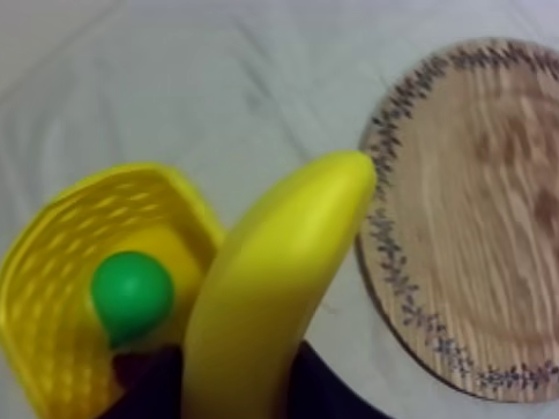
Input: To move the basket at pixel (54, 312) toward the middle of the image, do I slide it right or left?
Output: right
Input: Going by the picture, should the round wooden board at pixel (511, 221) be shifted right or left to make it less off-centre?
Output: left
